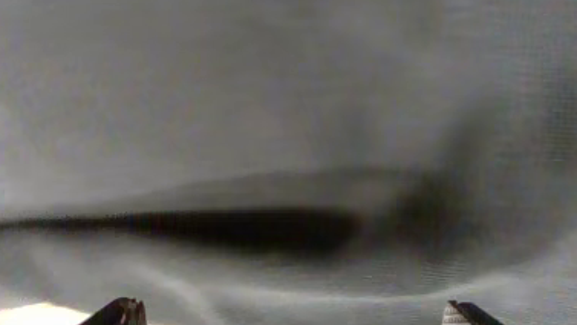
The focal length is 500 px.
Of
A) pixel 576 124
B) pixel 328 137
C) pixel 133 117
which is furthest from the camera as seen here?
pixel 133 117

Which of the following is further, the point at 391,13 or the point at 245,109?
the point at 245,109

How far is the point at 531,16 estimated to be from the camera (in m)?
0.080

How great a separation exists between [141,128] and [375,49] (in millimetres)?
70

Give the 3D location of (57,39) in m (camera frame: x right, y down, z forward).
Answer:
(-0.059, -0.031, 0.125)

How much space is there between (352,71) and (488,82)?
0.084 feet

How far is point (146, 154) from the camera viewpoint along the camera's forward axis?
13.9cm

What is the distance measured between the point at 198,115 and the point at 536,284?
0.294 ft

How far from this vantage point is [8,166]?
17.3cm

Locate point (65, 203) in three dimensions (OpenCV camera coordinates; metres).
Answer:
(-0.077, 0.014, 0.173)

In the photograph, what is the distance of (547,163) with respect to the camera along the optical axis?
95 mm

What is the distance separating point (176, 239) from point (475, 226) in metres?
0.089

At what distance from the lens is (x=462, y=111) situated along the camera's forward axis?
95 millimetres

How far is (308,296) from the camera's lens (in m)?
0.148

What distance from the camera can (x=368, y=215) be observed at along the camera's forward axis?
0.122 metres

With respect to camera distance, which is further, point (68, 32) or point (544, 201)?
point (68, 32)

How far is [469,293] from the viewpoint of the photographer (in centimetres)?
12.4
